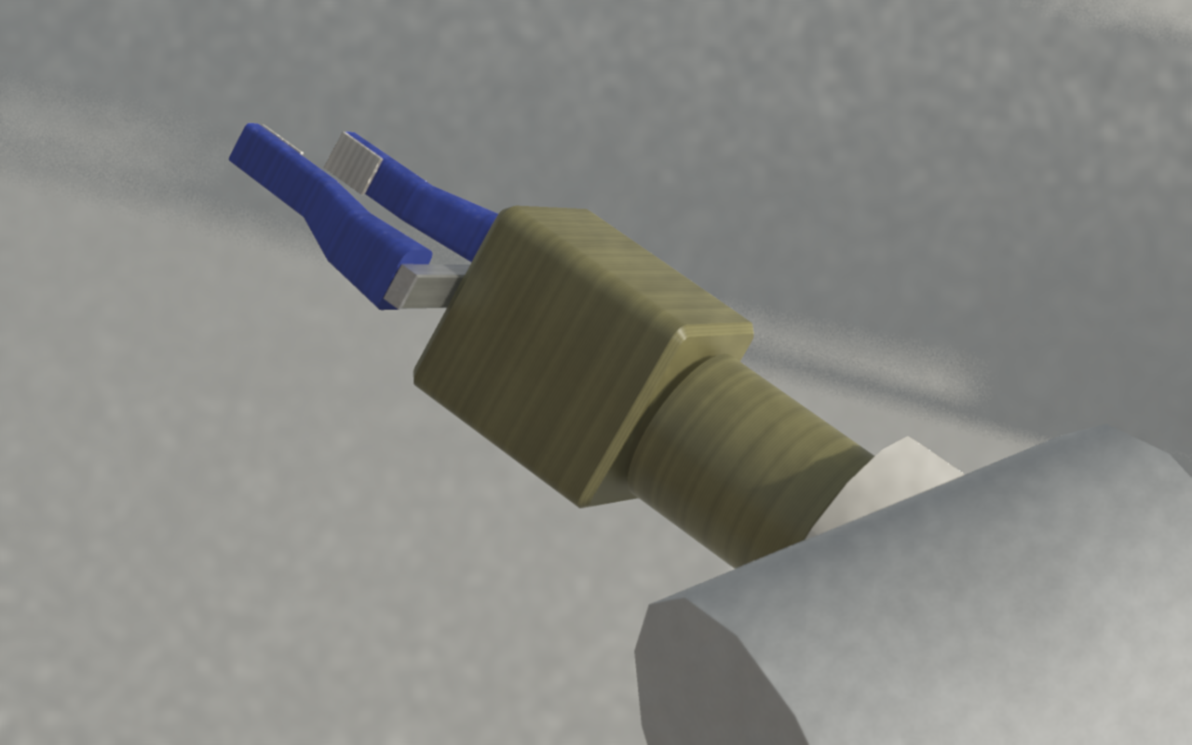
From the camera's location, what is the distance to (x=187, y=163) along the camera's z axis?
47.30 inches

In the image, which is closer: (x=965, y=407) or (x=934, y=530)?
(x=934, y=530)

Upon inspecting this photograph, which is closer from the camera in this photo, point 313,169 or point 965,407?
point 313,169

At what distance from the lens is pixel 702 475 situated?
0.65 metres

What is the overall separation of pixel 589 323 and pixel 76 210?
1.884ft

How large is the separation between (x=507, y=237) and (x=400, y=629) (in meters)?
0.38

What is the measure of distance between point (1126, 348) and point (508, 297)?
1.726ft

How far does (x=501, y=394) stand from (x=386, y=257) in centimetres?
4.6

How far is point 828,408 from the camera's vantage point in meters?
1.10

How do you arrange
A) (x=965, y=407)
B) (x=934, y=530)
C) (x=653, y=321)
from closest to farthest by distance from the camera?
(x=934, y=530), (x=653, y=321), (x=965, y=407)

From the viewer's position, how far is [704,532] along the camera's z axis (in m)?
0.65

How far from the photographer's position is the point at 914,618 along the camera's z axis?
16.96 inches

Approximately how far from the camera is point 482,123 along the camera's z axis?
122.5cm

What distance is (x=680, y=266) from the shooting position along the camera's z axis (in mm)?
1159

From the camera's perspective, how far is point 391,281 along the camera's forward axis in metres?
0.66

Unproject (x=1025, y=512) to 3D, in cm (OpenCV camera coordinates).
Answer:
(7.3, 2.4, 44.8)

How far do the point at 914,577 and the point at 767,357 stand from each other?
2.247 ft

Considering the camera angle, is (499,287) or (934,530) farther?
(499,287)

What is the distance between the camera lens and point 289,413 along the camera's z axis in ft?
3.58

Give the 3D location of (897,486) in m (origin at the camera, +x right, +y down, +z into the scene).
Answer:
(0.072, 0.027, 0.626)

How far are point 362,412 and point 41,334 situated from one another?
5.75 inches

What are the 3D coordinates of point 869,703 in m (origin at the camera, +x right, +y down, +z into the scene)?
(0.044, 0.053, 0.420)

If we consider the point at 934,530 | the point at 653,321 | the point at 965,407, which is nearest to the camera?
the point at 934,530
